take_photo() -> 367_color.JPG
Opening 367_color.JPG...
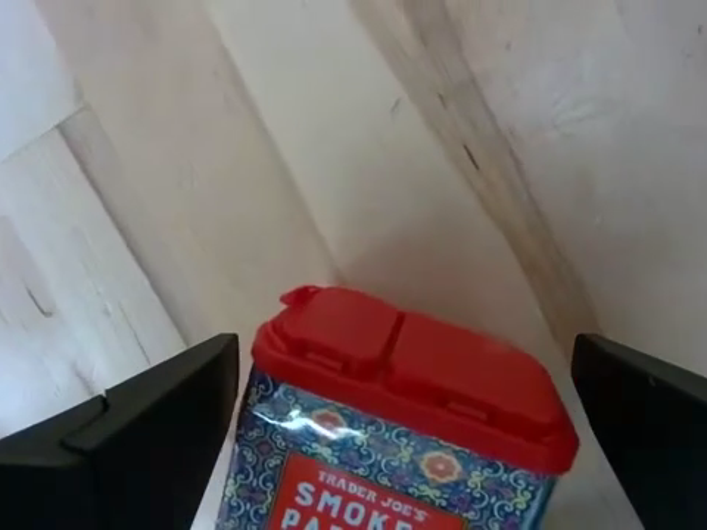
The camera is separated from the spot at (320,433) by 3.5 inches.
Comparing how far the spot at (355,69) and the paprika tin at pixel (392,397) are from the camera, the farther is the spot at (355,69).
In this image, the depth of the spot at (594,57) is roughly 4.4 inches.
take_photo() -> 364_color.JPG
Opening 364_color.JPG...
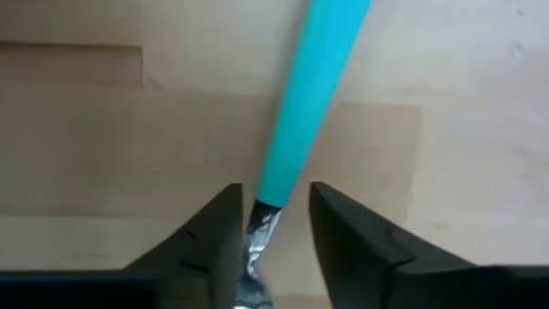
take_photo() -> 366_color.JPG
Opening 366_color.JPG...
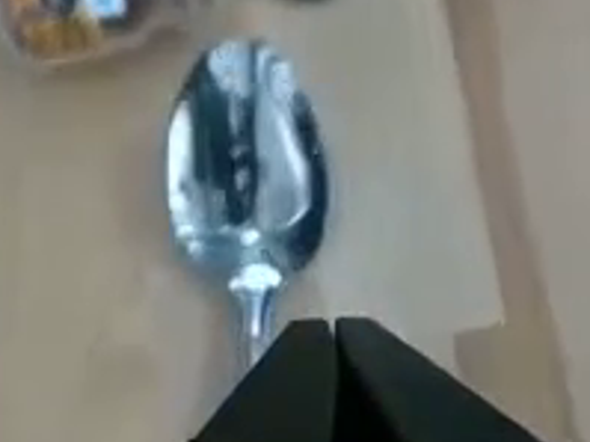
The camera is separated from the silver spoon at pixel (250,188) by 9.2 inches.
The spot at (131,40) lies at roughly 9.5 inches from the camera.
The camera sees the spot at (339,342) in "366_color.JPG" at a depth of 4.0 inches.
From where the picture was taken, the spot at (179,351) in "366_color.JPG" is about 9.4 inches away.
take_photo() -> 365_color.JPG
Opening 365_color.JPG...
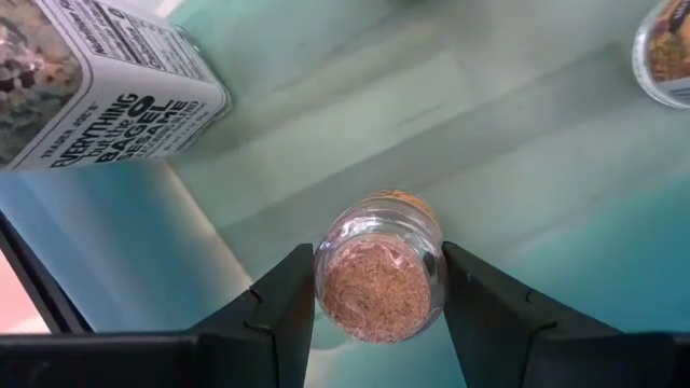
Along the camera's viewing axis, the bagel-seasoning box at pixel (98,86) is 3.3 inches out.
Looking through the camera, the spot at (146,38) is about 4.3 inches away.
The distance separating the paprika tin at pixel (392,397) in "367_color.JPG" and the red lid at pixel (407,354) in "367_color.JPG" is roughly 0.5 inches.
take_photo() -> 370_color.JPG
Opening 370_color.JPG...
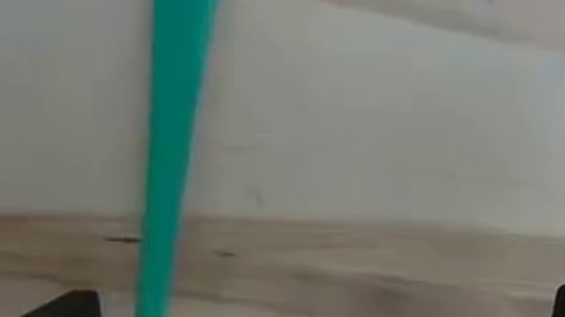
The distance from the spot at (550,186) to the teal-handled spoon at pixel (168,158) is 2.7 inches.
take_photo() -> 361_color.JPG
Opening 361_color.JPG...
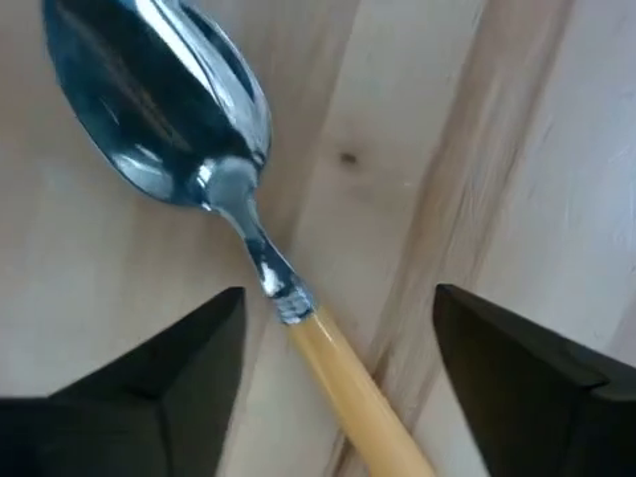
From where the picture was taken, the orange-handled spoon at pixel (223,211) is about 4.3 inches away.
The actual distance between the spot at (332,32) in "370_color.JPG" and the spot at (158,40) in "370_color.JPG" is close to 1.1 inches.
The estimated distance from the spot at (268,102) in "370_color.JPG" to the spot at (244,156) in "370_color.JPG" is 0.4 inches.
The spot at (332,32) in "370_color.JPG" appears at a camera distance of 4.2 inches.
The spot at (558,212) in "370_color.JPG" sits 4.6 inches from the camera.
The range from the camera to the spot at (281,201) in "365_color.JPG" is 6.2 inches.
